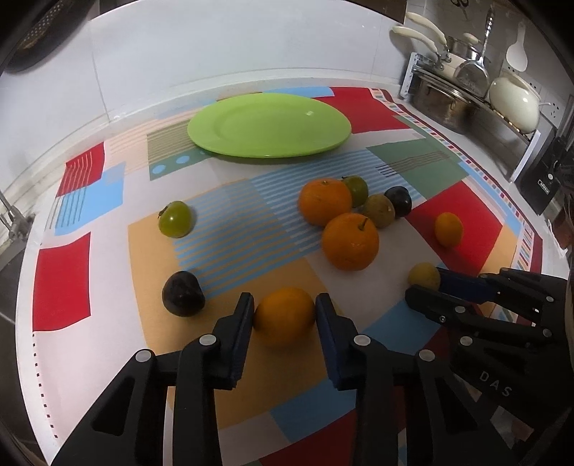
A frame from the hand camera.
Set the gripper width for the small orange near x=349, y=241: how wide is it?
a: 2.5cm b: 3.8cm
b: 3.8cm
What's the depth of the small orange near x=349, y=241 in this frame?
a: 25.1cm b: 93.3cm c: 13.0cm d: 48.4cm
c: 13.0cm
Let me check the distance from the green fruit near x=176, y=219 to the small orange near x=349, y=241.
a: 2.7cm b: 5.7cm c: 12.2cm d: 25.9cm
c: 12.2cm
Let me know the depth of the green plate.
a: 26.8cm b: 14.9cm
a: 26.8cm
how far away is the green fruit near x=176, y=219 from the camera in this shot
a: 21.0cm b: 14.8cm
b: 14.8cm
